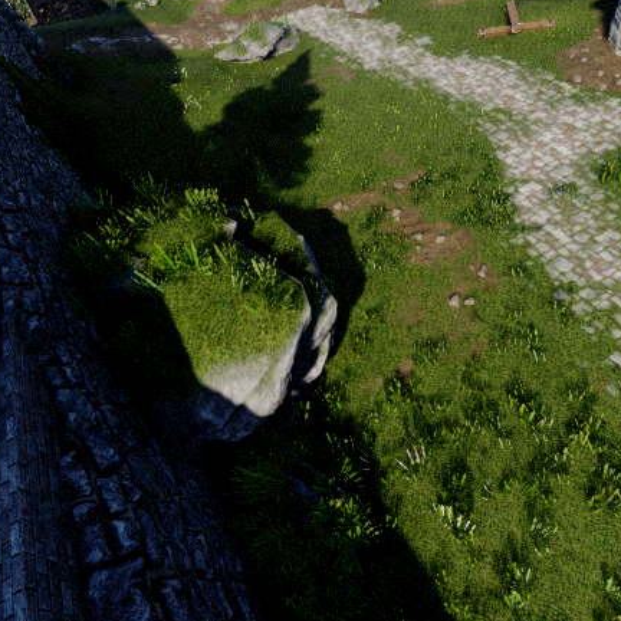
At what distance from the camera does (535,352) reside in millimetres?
9938

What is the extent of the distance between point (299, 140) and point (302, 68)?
6499 millimetres

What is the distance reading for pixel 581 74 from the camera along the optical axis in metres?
16.8

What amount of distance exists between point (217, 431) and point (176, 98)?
17.3m

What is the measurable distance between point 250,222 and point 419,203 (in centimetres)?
605

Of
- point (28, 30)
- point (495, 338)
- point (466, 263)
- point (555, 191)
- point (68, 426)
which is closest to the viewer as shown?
point (68, 426)

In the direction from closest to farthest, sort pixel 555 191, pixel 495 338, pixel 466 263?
1. pixel 495 338
2. pixel 466 263
3. pixel 555 191

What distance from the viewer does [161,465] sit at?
7789 millimetres

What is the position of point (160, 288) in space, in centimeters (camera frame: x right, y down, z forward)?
(-288, -41, 903)

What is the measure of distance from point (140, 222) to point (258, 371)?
485 cm

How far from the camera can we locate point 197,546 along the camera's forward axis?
6859 millimetres

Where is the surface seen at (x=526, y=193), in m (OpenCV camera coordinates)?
(6.38, -3.41, 13.47)

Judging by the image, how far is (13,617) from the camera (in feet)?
14.1

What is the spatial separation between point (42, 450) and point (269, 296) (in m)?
4.19

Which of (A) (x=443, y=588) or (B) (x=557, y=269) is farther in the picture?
(B) (x=557, y=269)

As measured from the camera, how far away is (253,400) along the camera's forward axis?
26.1 feet

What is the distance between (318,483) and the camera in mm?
8551

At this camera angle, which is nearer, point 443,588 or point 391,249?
point 443,588

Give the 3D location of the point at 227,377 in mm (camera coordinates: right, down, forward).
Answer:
(-1381, 1150, 7794)

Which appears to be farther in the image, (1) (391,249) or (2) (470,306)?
(1) (391,249)

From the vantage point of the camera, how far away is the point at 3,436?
575 centimetres

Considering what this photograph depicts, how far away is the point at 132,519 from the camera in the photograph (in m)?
6.11

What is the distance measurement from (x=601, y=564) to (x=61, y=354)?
9.64m
